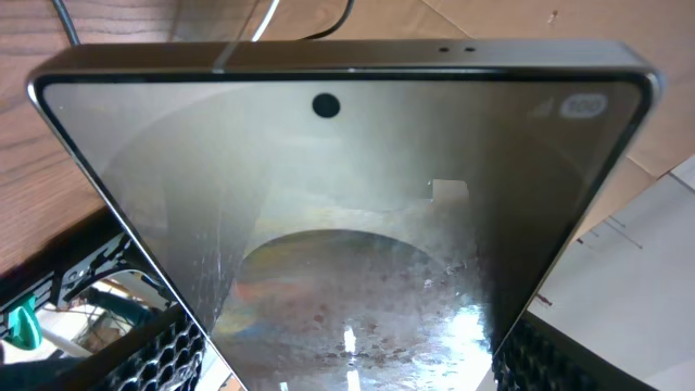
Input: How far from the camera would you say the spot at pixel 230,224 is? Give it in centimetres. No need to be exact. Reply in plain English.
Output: Roughly 7 centimeters from the viewpoint.
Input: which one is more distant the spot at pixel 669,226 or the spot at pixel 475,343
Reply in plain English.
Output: I'd go with the spot at pixel 669,226.
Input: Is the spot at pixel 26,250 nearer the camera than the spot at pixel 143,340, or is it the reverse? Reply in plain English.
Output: The spot at pixel 143,340 is closer to the camera.
